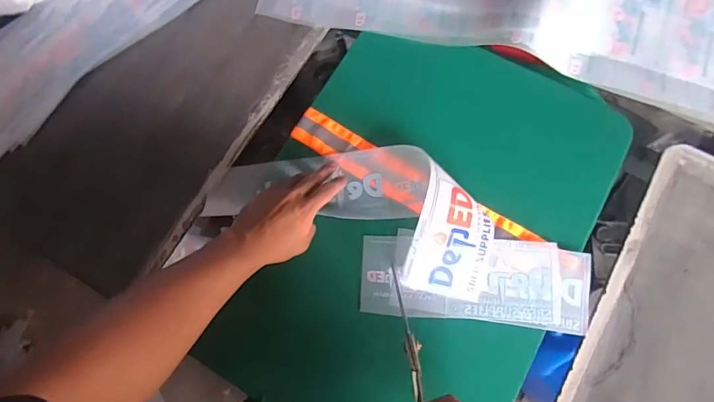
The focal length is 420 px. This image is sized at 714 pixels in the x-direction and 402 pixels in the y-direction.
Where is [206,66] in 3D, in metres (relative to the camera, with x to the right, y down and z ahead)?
(-0.220, -0.196, 0.622)

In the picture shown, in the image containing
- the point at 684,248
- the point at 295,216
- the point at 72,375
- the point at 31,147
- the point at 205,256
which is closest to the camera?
the point at 72,375

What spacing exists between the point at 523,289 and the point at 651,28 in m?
0.427

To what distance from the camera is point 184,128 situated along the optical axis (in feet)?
1.918

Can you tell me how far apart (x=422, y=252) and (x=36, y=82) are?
23.77 inches

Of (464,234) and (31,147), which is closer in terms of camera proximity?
(464,234)

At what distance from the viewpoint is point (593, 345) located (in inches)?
20.05

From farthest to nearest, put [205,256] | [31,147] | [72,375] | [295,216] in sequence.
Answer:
[31,147] → [295,216] → [205,256] → [72,375]

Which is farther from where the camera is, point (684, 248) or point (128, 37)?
point (128, 37)

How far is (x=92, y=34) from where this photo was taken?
637mm

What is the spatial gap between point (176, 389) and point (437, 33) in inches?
48.37

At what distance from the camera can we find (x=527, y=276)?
1.737ft

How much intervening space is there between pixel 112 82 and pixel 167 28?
11.6cm

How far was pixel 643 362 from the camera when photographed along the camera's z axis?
1.652 feet

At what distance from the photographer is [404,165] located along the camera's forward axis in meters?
0.566

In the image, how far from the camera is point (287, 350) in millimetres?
518

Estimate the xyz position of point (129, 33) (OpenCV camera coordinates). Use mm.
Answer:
(-344, -253, 641)

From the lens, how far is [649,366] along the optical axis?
0.503 meters

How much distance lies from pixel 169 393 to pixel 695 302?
4.286ft

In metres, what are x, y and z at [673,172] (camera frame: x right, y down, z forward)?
(0.421, -0.038, 0.564)

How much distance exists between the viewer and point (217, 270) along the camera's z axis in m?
0.419

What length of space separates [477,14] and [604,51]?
0.602 feet

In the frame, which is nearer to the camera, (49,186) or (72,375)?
(72,375)
